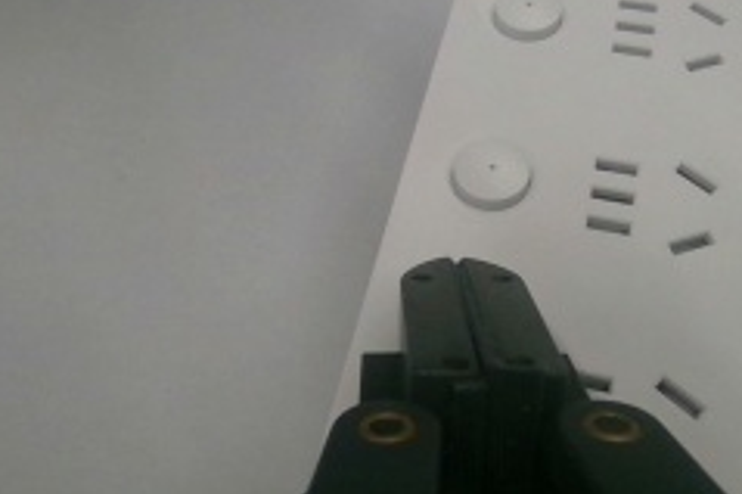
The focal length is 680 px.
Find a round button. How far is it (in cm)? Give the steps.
Location: (488, 172)
Opposite edges: (451, 175), (529, 175)
Size in pixels = 529 - 451 = 78 px
Actual size ≈ 1.4 cm
Distance from the camera = focal length * actual size / size in pixels = 680 * 1.4 / 78 = 12.2 cm
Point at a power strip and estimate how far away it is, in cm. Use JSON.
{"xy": [588, 175], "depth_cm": 12.5}
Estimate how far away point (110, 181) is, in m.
0.170
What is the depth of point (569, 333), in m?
0.111
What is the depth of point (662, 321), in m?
0.111
